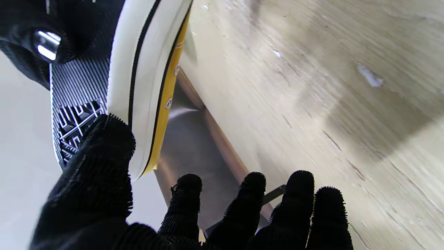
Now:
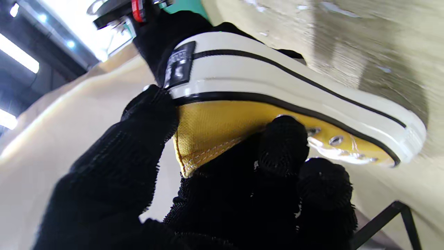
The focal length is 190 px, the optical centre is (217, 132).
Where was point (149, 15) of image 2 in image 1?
out of view
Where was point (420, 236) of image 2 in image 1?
hidden
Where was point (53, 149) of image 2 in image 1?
out of view
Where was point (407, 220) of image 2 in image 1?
hidden
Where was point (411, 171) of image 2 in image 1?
[291, 153]
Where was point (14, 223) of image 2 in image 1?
out of view
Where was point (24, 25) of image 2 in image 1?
out of view
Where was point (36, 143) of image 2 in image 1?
out of view
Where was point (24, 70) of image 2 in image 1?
out of view
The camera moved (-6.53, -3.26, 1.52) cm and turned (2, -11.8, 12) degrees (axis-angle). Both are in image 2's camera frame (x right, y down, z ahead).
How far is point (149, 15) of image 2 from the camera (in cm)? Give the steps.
Same point in image 1: out of view, so can't triangulate
Depth ≈ 12.8 cm
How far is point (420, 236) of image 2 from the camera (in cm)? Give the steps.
Same point in image 1: hidden, so can't triangulate
Depth ≈ 26.0 cm
